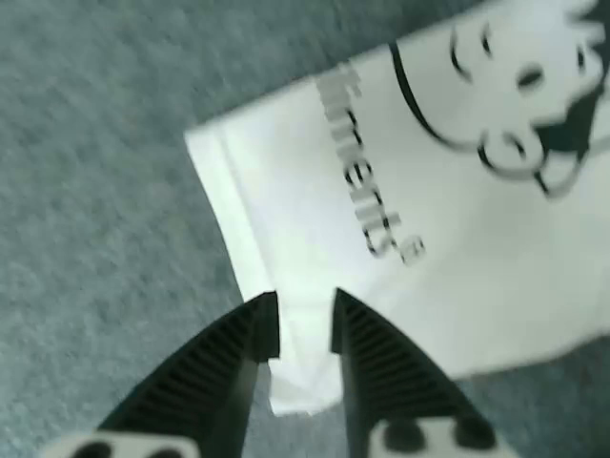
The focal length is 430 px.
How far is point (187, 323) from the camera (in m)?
0.23
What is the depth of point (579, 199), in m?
0.19
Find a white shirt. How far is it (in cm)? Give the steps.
Position in the image: (457, 239)
Edges: (384, 46), (489, 371)
Size in pixels = √((489 - 384)² + (371 - 46)²) = 342 px
Real size ≈ 15.9 cm
Distance = focal length · real size / size in pixels = 430 · 15.9 / 342 = 20.0 cm
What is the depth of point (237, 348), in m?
0.11
